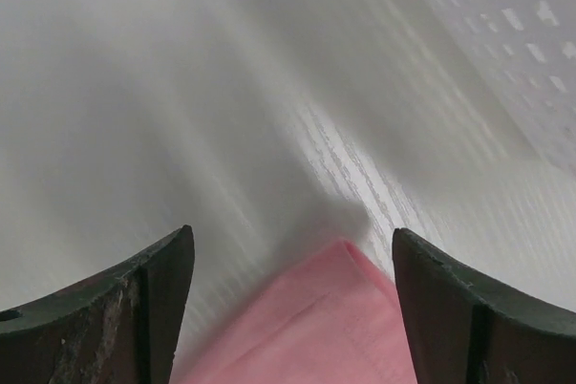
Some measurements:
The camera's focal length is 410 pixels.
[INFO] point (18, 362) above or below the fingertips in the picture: below
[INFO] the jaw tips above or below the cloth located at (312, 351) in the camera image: above
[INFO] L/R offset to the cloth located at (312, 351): right by 0.8 cm
